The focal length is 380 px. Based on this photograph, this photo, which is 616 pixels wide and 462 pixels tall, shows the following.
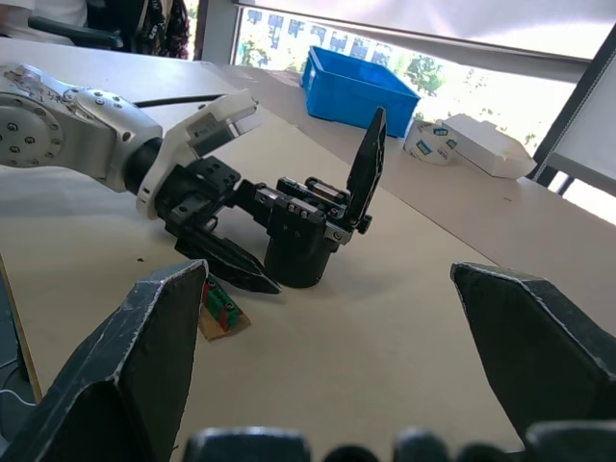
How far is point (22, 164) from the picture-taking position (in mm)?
241

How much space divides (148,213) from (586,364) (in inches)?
9.82

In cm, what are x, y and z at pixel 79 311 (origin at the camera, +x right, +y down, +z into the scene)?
(-12.6, 4.6, 20.6)

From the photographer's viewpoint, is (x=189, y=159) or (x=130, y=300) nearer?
(x=130, y=300)

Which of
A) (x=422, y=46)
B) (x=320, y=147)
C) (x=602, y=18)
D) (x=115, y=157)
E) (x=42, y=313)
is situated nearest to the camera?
(x=42, y=313)

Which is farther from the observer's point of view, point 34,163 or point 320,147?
point 320,147

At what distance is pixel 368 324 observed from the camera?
24.5 centimetres

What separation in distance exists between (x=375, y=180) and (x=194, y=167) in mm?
122

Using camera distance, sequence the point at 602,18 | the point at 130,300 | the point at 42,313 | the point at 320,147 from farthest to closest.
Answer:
1. the point at 602,18
2. the point at 320,147
3. the point at 42,313
4. the point at 130,300

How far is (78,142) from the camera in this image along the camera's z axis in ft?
0.822

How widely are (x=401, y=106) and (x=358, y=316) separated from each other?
505mm

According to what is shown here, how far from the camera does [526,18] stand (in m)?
0.815

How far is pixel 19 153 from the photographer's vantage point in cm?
23.7

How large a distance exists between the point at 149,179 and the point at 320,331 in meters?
0.147

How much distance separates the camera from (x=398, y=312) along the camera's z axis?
10.37 inches

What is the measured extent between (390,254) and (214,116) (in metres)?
0.185

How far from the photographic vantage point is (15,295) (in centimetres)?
20.6

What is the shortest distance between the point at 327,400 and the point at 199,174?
163mm

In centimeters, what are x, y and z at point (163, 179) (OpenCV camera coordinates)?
(-9.5, -3.2, 24.7)

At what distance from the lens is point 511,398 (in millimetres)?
78

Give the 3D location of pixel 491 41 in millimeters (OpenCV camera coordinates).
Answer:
(431, -438, 875)

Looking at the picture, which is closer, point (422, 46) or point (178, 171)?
point (178, 171)

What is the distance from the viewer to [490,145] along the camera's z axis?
2.087ft
